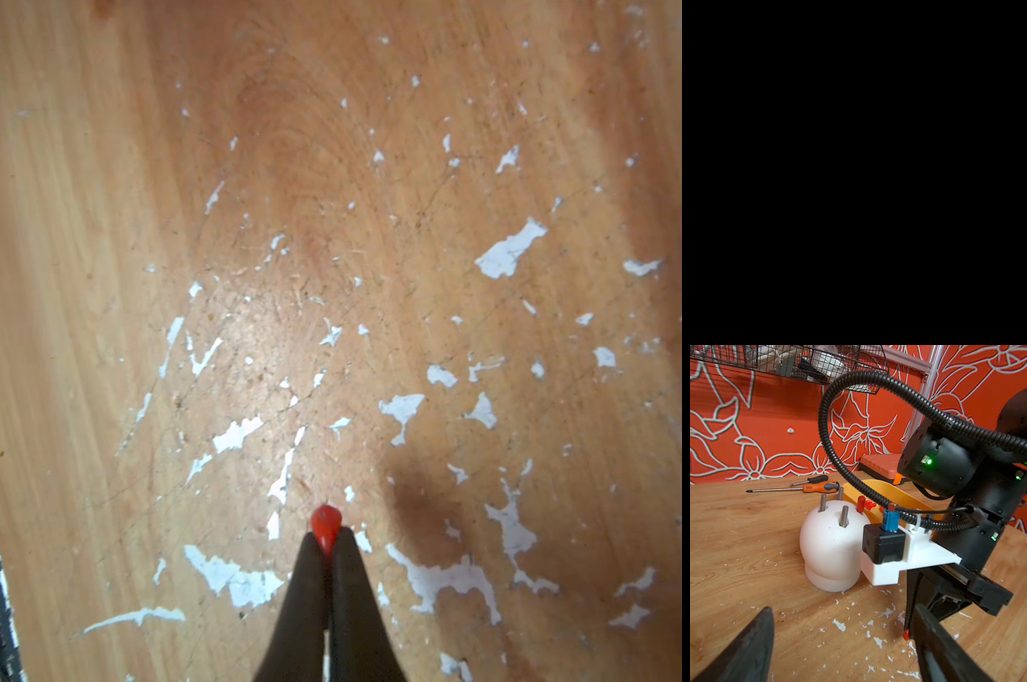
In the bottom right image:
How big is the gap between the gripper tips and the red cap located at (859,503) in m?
around 0.191 metres
